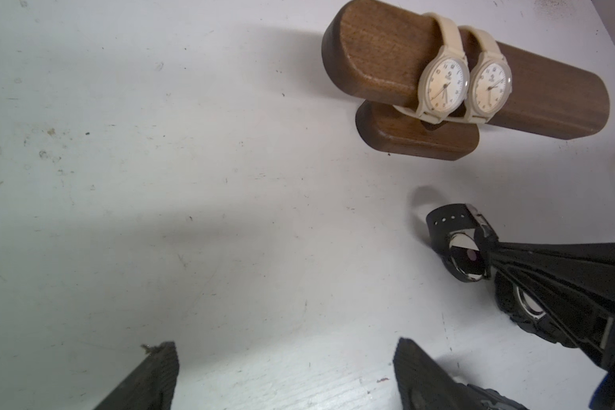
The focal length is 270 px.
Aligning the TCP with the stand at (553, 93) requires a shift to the right.
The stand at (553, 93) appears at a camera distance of 0.200 m.
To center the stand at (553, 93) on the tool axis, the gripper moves 0.201 m to the right and 0.067 m up.
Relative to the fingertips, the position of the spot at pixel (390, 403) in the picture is lower.
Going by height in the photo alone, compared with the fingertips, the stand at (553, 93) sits higher.
